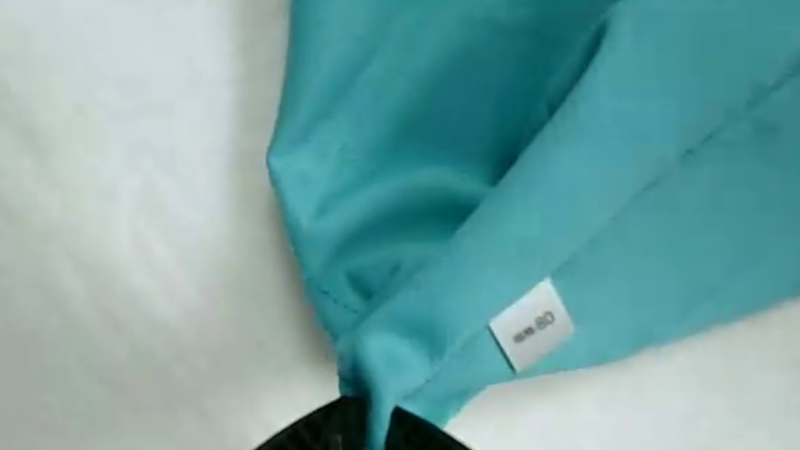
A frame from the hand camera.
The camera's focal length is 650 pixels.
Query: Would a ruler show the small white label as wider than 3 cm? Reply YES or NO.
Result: NO
